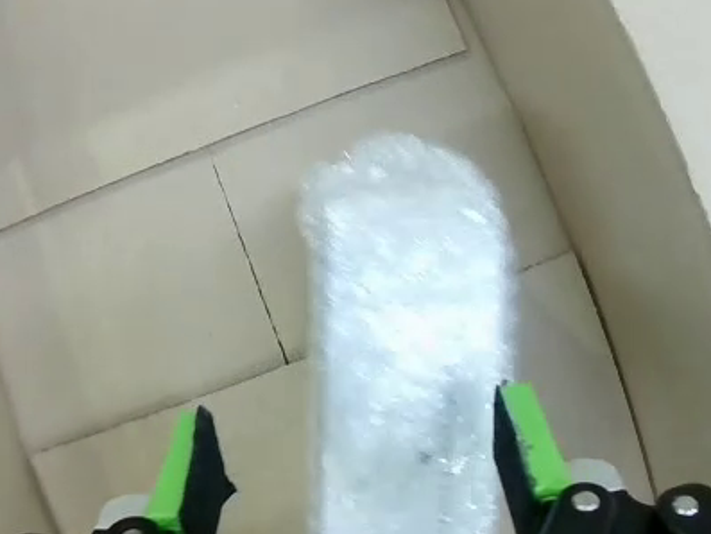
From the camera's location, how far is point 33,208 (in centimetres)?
25.5

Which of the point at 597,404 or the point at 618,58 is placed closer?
the point at 618,58

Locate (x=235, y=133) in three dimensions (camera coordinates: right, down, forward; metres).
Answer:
(-0.048, -0.054, 0.254)

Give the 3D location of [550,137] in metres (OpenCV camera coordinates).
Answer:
(0.072, -0.047, 0.229)

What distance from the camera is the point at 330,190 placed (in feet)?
0.599

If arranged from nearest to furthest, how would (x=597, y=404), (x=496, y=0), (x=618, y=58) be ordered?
1. (x=618, y=58)
2. (x=496, y=0)
3. (x=597, y=404)

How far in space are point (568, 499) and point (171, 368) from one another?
0.187 m

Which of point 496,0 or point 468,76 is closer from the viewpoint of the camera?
point 496,0

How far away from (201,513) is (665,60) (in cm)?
15.2

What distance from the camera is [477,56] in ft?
0.830

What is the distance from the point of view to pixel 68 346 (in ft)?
0.829

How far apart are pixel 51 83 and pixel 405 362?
0.202 m

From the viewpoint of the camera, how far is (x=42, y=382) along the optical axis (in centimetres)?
25.2

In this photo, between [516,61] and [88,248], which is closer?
[516,61]

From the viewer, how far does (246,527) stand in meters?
0.248

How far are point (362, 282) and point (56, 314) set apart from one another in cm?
15.1

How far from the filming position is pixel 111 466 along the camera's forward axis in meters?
0.250

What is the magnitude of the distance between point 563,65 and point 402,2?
90 mm

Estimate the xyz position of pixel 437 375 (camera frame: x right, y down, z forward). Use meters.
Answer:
(0.022, 0.029, 0.172)

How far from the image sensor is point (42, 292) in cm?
25.4

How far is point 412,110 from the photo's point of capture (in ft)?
0.830

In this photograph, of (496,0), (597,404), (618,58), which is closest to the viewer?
(618,58)

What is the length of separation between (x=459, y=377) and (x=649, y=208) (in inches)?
2.92
